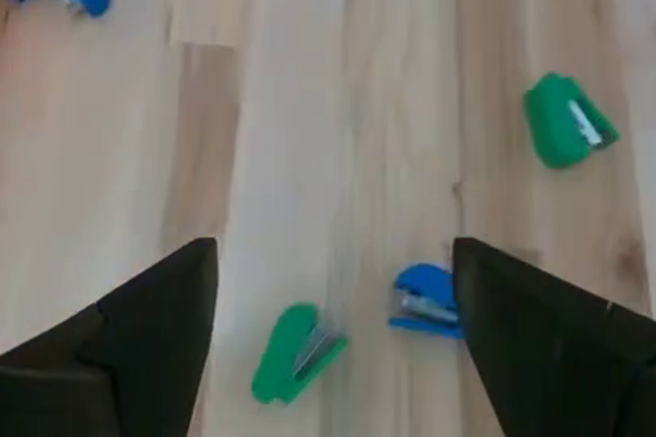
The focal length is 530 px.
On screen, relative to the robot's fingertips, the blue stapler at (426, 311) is lower.
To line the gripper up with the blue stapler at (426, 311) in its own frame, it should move 41 millimeters right and 63 millimeters down.
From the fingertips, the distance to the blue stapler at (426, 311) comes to 104 millimeters.
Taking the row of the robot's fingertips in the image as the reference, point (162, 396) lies below it.
